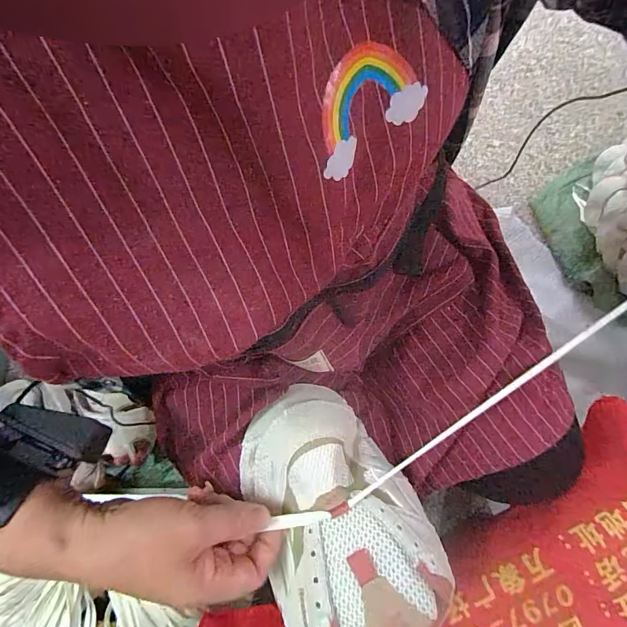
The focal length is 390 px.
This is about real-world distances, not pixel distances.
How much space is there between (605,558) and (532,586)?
67mm

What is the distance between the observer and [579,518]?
1.149ft

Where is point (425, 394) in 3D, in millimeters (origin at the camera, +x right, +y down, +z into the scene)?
(103, 74, 360)

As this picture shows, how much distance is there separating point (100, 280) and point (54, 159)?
0.049m

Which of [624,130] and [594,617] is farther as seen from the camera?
[624,130]

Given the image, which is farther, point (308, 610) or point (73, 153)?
point (308, 610)

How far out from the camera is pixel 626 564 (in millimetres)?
328

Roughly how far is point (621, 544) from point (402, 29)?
0.423 meters

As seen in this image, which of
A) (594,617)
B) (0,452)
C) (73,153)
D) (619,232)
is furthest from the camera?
(619,232)

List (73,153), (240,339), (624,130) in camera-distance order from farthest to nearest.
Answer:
1. (624,130)
2. (240,339)
3. (73,153)

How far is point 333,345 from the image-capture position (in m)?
0.315

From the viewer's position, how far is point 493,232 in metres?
0.414

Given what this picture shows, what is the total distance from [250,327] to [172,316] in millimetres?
38

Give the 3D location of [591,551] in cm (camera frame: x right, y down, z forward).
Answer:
(23.6, 20.3, 33.5)

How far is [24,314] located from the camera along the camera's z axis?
156mm

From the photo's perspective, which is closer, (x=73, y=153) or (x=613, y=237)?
(x=73, y=153)

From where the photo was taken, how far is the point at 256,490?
0.328 metres

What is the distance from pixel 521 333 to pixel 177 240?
30.3cm

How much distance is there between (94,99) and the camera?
139 millimetres

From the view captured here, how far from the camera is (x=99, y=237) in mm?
161

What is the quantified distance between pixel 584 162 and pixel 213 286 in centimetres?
113.9

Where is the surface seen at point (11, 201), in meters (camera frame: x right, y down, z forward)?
(-0.109, -0.040, 0.140)

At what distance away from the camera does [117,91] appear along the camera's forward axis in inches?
5.57
